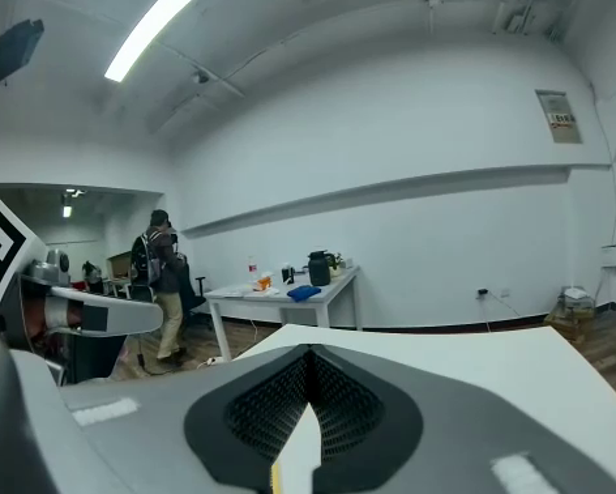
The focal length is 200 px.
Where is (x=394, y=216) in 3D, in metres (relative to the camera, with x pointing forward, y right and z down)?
(1.635, 0.761, -0.274)

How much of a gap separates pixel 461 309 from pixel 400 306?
22.10 inches

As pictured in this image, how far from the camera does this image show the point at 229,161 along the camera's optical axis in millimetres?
2418

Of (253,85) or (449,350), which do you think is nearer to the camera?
(449,350)

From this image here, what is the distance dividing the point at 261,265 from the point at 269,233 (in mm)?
419

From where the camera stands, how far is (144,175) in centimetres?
280.1

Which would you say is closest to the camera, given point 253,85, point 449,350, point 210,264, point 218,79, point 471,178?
point 449,350

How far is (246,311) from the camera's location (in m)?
2.493

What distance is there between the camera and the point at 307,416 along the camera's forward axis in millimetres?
270

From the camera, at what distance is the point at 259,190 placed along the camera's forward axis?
2.217 metres

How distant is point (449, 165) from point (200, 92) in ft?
10.085

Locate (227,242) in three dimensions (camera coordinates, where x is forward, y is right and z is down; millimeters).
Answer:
(2649, -1115, -67)

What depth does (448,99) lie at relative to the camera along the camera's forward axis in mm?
1220

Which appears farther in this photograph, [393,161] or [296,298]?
[393,161]

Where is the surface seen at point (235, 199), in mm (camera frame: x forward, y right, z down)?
(2408, -919, -606)

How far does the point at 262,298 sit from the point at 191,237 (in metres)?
2.652

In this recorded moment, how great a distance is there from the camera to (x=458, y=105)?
118.7 cm

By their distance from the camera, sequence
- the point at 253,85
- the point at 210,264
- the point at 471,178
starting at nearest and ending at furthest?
the point at 471,178
the point at 253,85
the point at 210,264

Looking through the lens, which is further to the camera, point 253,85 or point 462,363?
point 253,85

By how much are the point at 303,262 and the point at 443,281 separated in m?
1.373

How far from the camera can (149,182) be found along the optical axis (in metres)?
2.883

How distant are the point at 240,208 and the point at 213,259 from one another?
1.004 m

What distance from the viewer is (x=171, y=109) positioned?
238.2 centimetres
